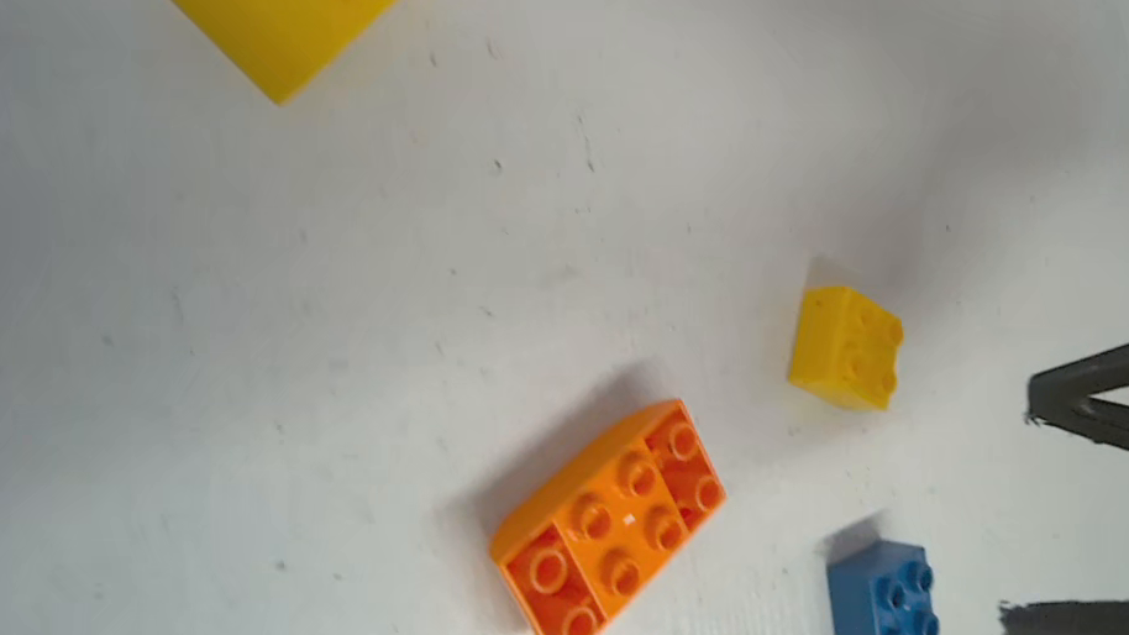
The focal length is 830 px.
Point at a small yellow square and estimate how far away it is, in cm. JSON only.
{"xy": [847, 339], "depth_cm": 27.7}
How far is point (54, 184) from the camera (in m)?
0.161
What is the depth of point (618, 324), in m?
0.242
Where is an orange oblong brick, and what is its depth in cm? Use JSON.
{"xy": [584, 545], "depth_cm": 20.9}
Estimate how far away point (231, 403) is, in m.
0.177
